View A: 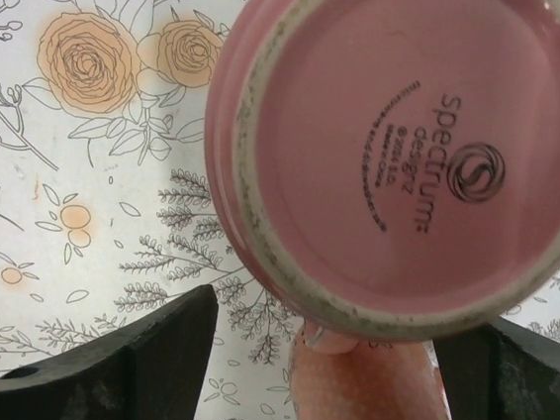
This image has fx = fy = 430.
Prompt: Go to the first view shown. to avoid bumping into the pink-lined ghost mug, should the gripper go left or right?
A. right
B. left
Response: B. left

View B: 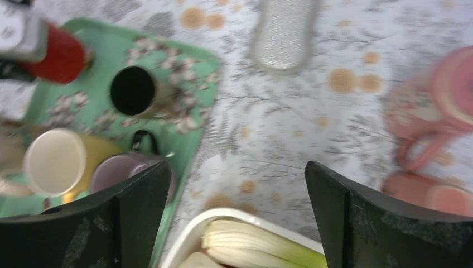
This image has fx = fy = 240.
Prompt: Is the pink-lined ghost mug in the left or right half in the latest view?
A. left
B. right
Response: B. right

